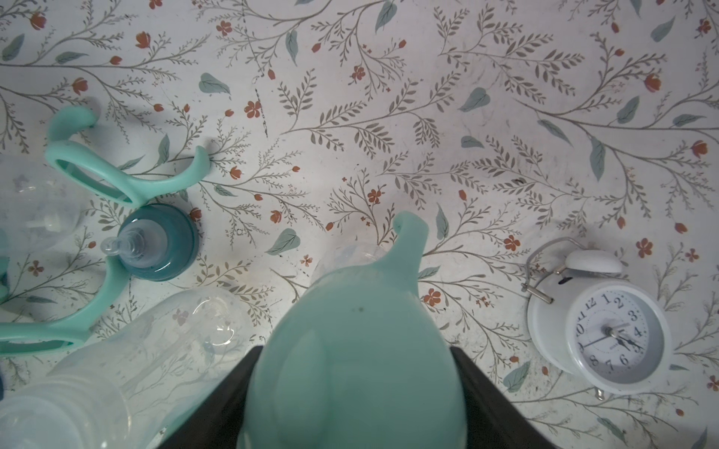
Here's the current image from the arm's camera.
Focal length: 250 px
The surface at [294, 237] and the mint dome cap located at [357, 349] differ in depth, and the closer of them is the mint dome cap located at [357, 349].
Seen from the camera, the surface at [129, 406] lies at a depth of 119 millimetres.
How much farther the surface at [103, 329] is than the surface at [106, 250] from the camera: 43 millimetres.
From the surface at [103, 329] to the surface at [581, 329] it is 432 millimetres.
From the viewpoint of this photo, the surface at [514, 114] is 247 millimetres away.
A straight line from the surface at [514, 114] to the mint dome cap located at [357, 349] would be 270 millimetres long.
